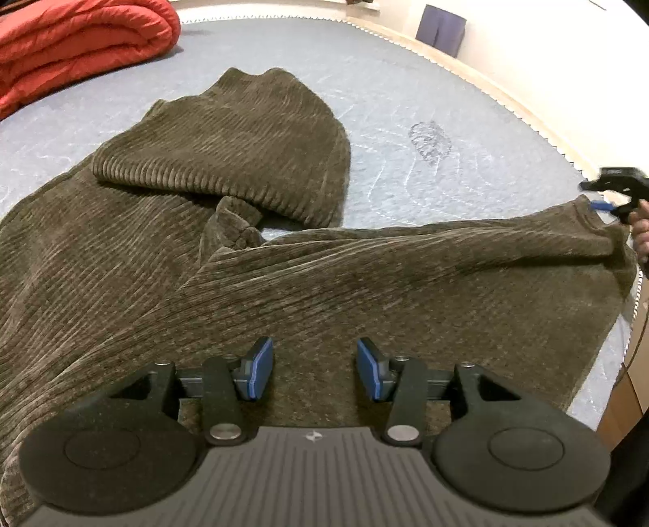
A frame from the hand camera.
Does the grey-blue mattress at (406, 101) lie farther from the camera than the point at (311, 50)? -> no
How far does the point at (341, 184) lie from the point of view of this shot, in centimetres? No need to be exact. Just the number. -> 25
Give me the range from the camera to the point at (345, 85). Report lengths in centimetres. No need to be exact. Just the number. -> 49
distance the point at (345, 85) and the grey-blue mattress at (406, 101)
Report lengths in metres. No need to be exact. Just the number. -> 0.12
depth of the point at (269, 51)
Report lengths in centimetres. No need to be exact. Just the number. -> 58
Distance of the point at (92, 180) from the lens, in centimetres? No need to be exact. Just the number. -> 23
